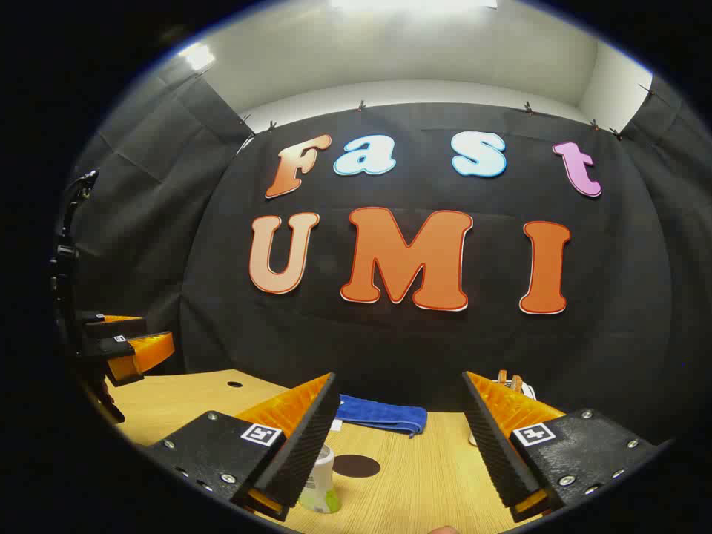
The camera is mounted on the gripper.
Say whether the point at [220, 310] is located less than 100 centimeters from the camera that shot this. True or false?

true

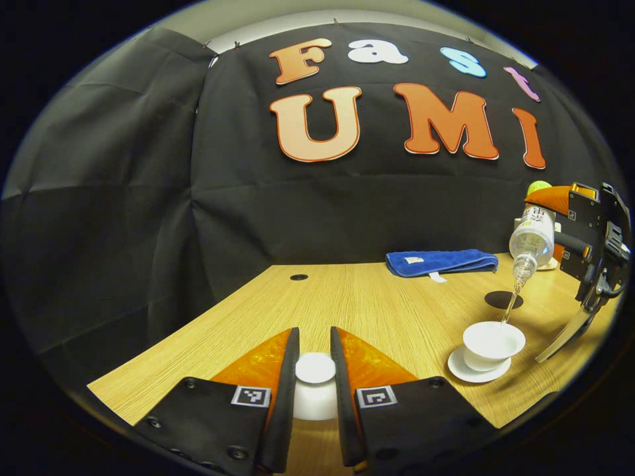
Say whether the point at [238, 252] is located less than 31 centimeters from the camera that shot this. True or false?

false

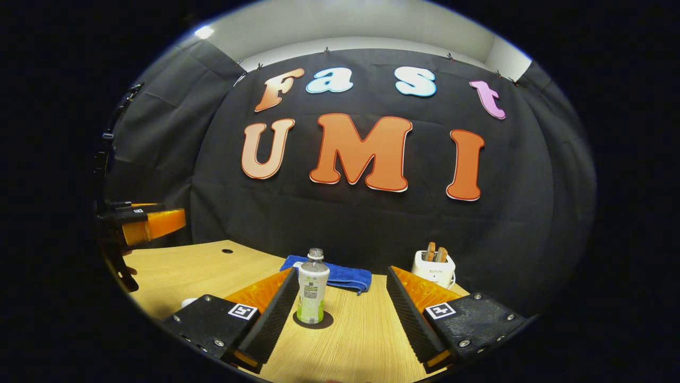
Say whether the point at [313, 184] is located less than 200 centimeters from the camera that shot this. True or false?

true

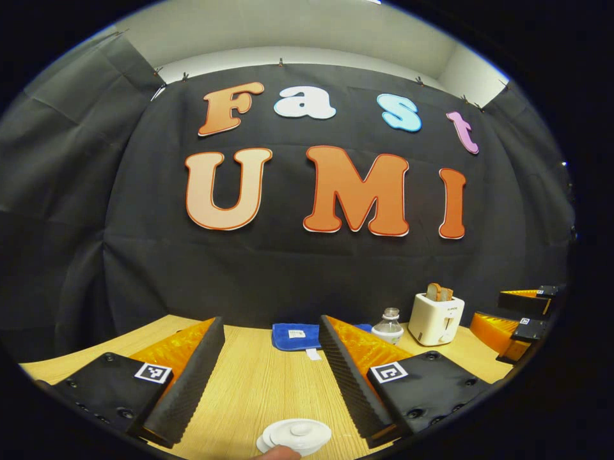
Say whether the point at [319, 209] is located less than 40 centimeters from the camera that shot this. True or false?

false

